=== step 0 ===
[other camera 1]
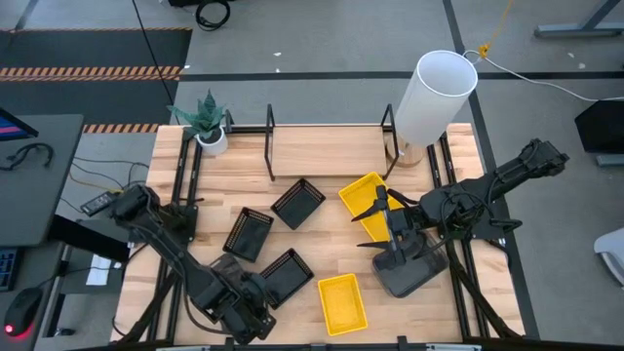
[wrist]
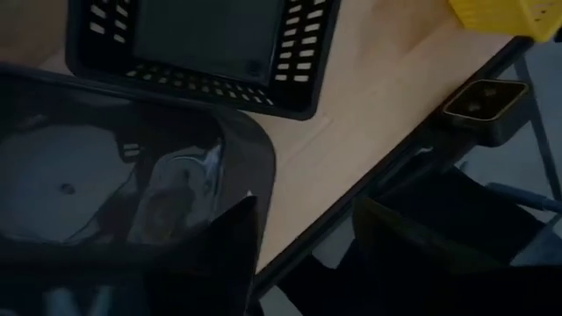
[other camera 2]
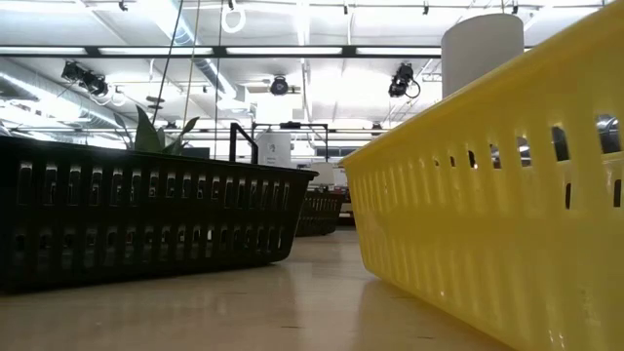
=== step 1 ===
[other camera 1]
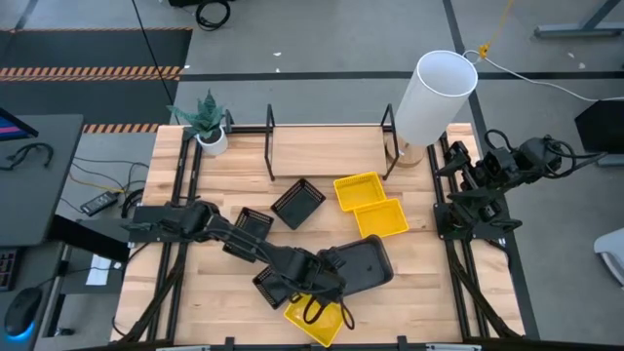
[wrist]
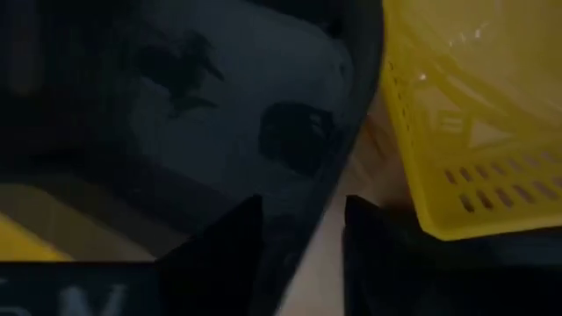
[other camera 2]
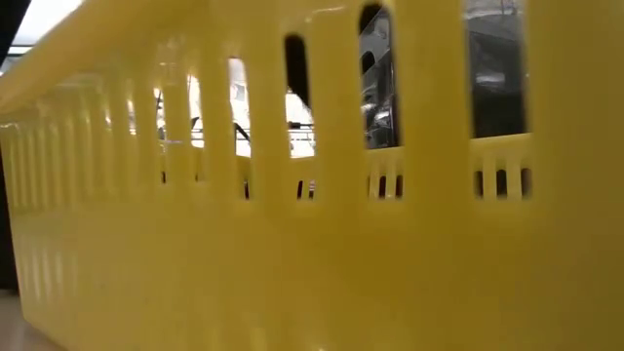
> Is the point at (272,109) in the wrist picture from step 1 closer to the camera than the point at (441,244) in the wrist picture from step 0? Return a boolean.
false
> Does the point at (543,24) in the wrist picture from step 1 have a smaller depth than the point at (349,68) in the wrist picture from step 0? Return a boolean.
true
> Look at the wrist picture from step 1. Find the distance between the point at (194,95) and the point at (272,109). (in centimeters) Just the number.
6
